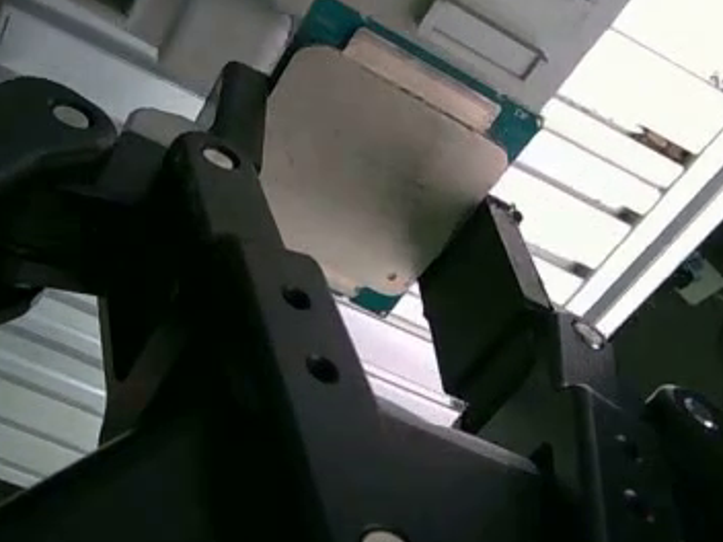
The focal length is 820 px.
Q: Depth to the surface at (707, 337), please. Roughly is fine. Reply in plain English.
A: Looks like 1.55 meters.
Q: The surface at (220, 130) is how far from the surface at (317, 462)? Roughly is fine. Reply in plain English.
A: I get 0.07 meters.
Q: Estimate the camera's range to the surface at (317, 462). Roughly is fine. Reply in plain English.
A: Approximately 0.07 meters.
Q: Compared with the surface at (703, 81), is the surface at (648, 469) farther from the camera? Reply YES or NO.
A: NO
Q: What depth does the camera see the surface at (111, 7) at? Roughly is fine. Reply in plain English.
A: It's about 0.31 meters away.
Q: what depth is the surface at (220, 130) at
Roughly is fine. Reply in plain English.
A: Somewhere near 0.12 meters.
